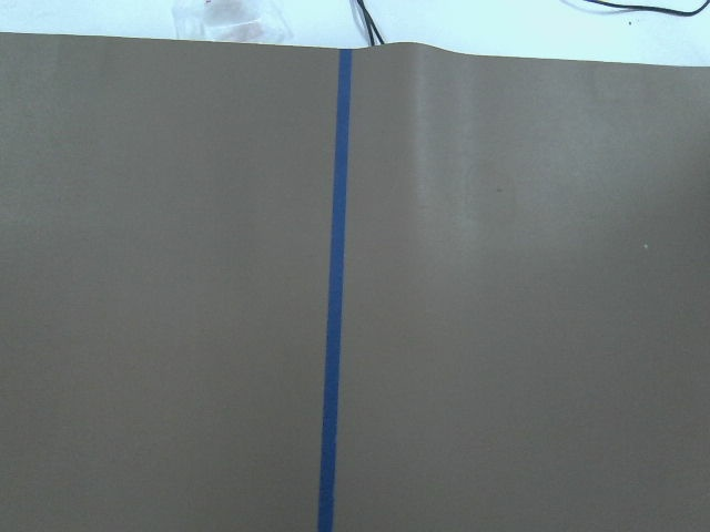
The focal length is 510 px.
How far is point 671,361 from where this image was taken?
360 mm

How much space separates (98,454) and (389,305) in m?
0.219

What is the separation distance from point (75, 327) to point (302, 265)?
0.163 m

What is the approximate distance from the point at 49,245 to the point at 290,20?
29.5 centimetres

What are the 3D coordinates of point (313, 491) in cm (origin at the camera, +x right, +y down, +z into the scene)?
(-2.7, 14.6, 33.7)

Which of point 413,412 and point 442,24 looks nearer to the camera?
point 413,412

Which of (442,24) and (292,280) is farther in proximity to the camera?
(442,24)

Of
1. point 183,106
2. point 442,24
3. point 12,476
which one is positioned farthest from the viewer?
point 442,24

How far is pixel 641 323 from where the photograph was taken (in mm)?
366

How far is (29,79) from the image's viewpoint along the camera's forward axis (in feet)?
1.317

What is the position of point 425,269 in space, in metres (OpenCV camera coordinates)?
(0.051, 0.001, 0.372)

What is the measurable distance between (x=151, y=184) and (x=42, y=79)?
12.8 cm

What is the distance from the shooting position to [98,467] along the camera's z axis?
339 millimetres

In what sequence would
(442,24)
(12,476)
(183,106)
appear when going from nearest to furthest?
(12,476)
(183,106)
(442,24)

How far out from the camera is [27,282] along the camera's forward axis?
1.199 ft

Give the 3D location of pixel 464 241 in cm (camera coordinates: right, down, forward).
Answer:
(8.0, -2.0, 37.7)

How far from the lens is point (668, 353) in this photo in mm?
362

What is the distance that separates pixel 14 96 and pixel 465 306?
1.245ft

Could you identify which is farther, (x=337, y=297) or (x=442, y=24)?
(x=442, y=24)

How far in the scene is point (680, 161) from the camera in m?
0.395

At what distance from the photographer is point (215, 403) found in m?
0.349

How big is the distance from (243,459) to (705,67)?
0.467 m

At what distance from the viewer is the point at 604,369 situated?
35.8 cm
